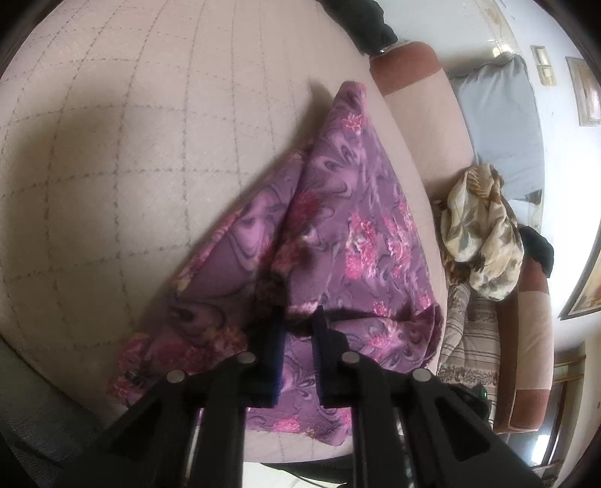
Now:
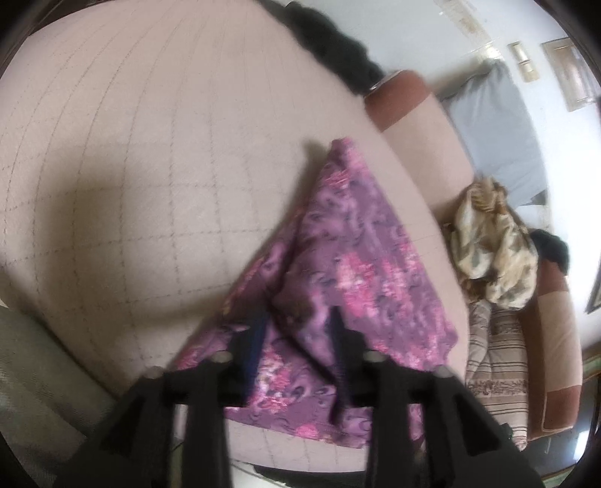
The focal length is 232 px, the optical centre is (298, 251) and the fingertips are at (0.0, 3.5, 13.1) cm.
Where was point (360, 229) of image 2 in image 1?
[367, 183]
